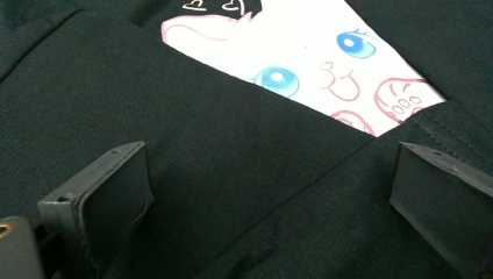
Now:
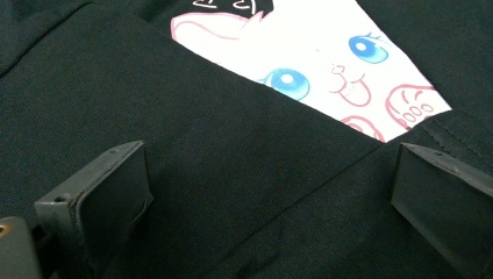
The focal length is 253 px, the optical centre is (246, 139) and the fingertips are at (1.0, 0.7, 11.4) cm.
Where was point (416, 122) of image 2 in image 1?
[405, 114]
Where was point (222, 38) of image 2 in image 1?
[212, 40]
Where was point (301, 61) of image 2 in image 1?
[290, 59]
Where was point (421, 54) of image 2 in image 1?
[409, 47]
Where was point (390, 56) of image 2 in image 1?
[377, 50]
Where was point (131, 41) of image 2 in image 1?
[124, 46]
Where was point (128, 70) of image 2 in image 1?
[121, 74]
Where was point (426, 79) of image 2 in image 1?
[414, 71]
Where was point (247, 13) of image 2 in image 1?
[236, 14]
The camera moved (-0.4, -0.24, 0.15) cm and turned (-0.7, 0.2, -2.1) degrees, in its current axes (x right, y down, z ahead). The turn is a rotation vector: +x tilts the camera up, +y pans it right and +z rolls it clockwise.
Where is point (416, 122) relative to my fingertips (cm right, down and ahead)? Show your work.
Same point in image 1: (405, 114)
Lens distortion: small
Corrected for the turn = (405, 114) rotated by (0.7, -0.2, 2.1) degrees = (405, 117)
Shift in x = 405 - 416 = -11 px
Pixels from centre = 405 - 246 = 159 px
Depth = (focal length × move right - pixels from centre × move ahead) / shift = (253 × (-0.4) - 159 × 0.15) / (-11) = (-101.2 - 23.85) / (-11) = -125.05 / (-11) = 11.4 cm
Right of the camera = (x - centre x) × depth / focal length = (416 - 246) × 11.4 / 253 = 7.7 cm
Down from the camera = (y - centre y) × depth / focal length = (122 - 139) × 11.4 / 253 = -0.8 cm
Offset = (right, down, depth) - fingertips = (7.7, -0.8, 11.4) - (1.0, 0.7, 11.4) = (6.7, -1.5, 0.0) cm
Between the fingers? no
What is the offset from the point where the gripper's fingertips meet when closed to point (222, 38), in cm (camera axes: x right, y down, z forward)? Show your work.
Same point in image 1: (212, 40)
Lens distortion: small
Corrected for the turn = (212, 40) rotated by (0.7, -0.2, 2.1) degrees = (215, 35)
Shift in x = 215 - 222 = -7 px, too small to triangulate
Depth by eye ≈ 13.5 cm
Right of the camera = (x - centre x) × depth / focal length = (222 - 246) × 13.5 / 253 = -1.3 cm
Down from the camera = (y - centre y) × depth / focal length = (38 - 139) × 13.5 / 253 = -5.4 cm
Offset = (right, down, depth) - fingertips = (-1.3, -5.4, 13.5) - (1.0, 0.7, 11.4) = (-2.3, -6.1, 2.1) cm
Between the fingers? no
